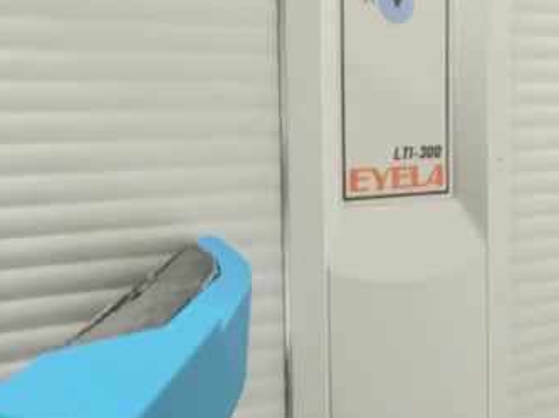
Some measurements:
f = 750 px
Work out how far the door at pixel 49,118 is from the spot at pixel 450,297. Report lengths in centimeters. 9.9 centimeters
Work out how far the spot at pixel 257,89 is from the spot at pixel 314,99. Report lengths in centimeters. 1.3 centimeters
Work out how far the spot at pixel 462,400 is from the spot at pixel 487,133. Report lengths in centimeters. 6.1 centimeters
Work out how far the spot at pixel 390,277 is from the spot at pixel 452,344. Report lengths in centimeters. 2.4 centimeters
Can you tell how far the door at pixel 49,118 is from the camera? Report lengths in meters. 0.122 meters
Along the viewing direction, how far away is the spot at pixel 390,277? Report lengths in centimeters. 16.5 centimeters
